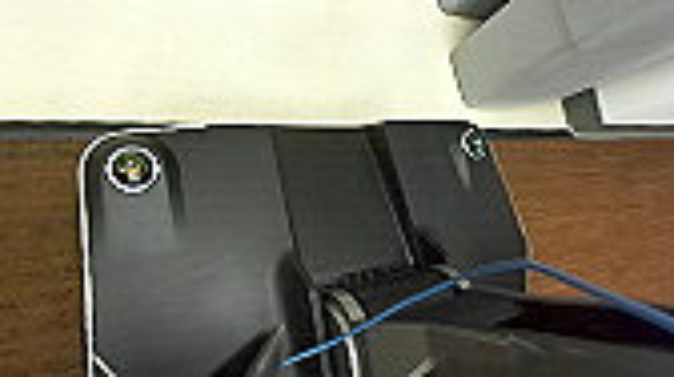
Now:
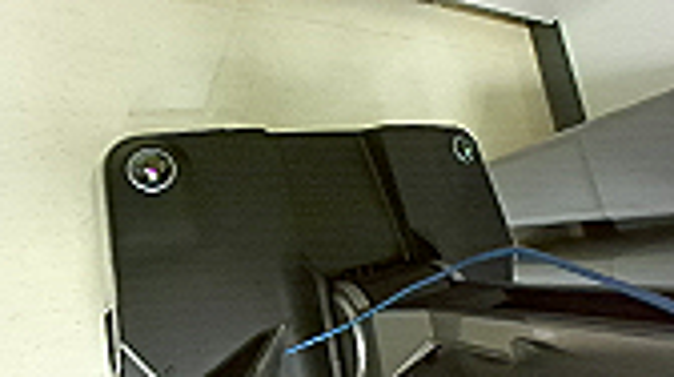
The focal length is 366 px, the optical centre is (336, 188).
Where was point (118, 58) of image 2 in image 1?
[111, 52]
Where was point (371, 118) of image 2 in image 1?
[376, 113]
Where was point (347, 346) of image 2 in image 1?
[339, 359]
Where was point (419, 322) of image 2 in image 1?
[416, 339]
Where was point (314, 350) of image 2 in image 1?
[308, 363]
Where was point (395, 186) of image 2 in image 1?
[398, 184]
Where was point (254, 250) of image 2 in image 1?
[244, 254]
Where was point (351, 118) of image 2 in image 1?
[355, 113]
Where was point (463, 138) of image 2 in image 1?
[471, 134]
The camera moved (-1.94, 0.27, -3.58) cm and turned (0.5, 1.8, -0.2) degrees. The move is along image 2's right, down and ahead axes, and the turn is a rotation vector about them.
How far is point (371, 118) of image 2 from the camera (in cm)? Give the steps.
Same point in image 1: (376, 113)
Lens distortion: small
Corrected for the turn = (376, 113) rotated by (-0.5, -1.8, 0.2) degrees = (365, 117)
Parallax in x = 365 - 371 = -6 px, too small to triangulate
Depth by eye ≈ 99.1 cm
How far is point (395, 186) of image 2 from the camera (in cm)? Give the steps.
Same point in image 1: (398, 184)
Lens distortion: small
Corrected for the turn = (398, 184) rotated by (-0.5, -1.8, 0.2) degrees = (386, 187)
Parallax in x = 386 - 395 = -9 px, too small to triangulate
Depth by eye ≈ 60.7 cm
